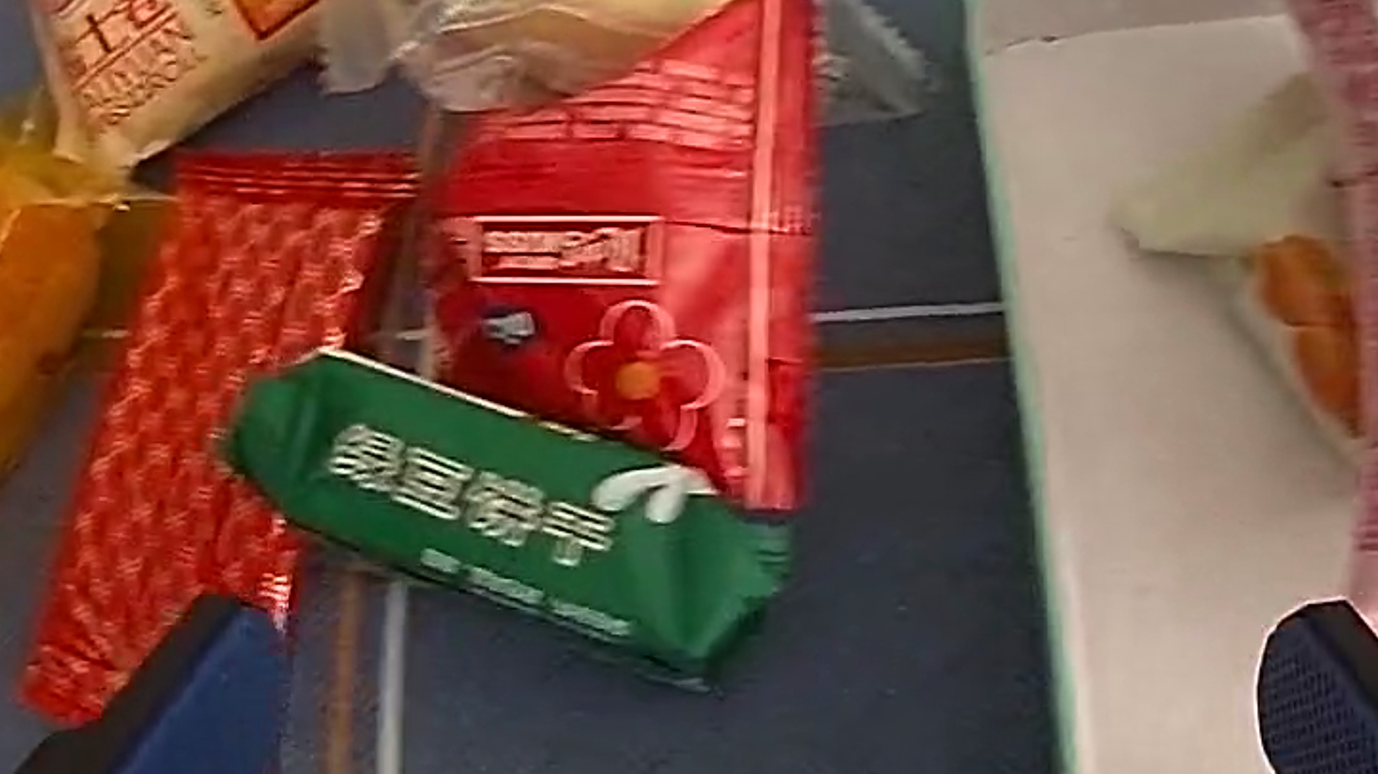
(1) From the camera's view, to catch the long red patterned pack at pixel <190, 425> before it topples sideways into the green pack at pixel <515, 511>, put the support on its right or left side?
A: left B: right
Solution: B
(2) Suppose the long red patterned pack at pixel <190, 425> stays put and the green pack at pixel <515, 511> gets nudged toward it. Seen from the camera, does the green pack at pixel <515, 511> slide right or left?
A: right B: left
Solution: B
